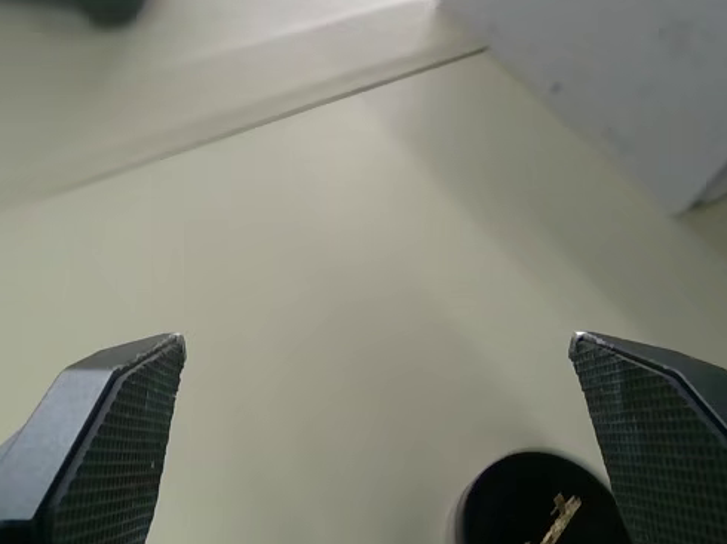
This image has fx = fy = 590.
Prompt: Where along the depth axis is the point at column 506, row 24, counting from the camera?
A. 138 centimetres
B. 84 centimetres
C. 51 centimetres
D. 31 centimetres
Response: D.

Prompt: Tell me the distance between the point at column 506, row 24 and the point at column 632, row 500.
A. 28 centimetres
B. 18 centimetres
C. 44 centimetres
D. 11 centimetres
Response: A.

Prompt: Let me know the depth of the point at column 712, row 39.
A. 47 centimetres
B. 103 centimetres
C. 10 centimetres
D. 22 centimetres
Response: D.

Prompt: I'd like the distance from the camera to the point at column 432, row 30.
A. 74 centimetres
B. 156 centimetres
C. 16 centimetres
D. 35 centimetres
Response: D.

Prompt: Which one is more in the foreground, the point at column 632, row 500 or the point at column 46, row 448?
A. the point at column 632, row 500
B. the point at column 46, row 448
Response: B.

Prompt: Estimate how far from the lens the point at column 160, row 180 is.
A. 27 centimetres
B. 49 centimetres
Response: A.

